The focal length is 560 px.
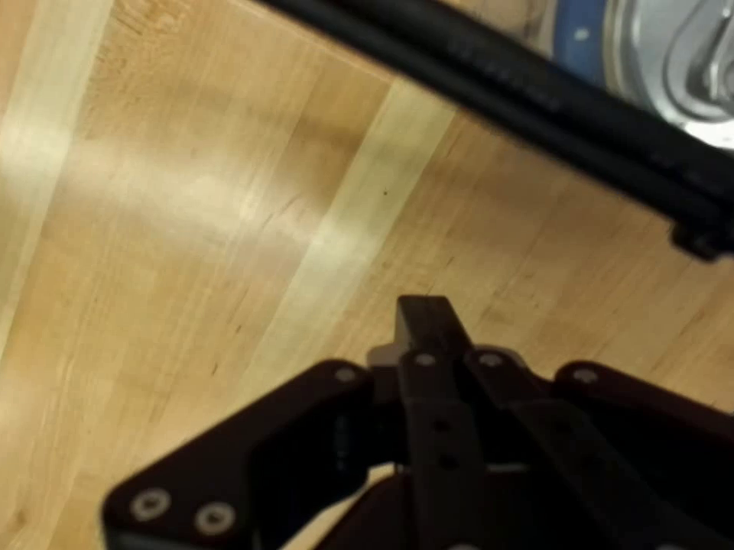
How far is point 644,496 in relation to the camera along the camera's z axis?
8.1cm

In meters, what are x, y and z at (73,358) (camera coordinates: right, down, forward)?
(-0.138, 0.039, 0.253)

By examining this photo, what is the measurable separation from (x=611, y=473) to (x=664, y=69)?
171 millimetres

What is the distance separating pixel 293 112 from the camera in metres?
0.22

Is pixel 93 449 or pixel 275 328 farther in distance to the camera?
pixel 93 449

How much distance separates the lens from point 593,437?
3.82 inches

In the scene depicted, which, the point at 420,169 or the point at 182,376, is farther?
the point at 182,376

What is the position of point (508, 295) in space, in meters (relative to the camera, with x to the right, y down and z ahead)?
(0.060, 0.009, 0.244)

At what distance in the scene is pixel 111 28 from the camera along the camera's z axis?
0.20m

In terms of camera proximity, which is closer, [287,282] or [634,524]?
[634,524]

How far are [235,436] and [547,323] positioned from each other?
0.596 feet

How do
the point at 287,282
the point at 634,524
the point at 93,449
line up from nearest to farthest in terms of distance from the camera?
the point at 634,524 < the point at 287,282 < the point at 93,449

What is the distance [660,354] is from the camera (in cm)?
25.4

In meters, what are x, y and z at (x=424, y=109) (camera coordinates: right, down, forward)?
(0.022, -0.063, 0.217)

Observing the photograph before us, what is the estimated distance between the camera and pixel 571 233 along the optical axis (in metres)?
0.23

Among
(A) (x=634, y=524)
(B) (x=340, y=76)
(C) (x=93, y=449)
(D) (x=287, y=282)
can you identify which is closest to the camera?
(A) (x=634, y=524)

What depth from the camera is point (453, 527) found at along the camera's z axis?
7.2 cm

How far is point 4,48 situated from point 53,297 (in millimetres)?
104

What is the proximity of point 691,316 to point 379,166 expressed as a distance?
0.15m

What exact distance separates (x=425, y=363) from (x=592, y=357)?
6.12 inches

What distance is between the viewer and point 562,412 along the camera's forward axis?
0.339ft

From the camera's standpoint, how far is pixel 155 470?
8.8cm

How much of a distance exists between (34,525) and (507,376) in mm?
288
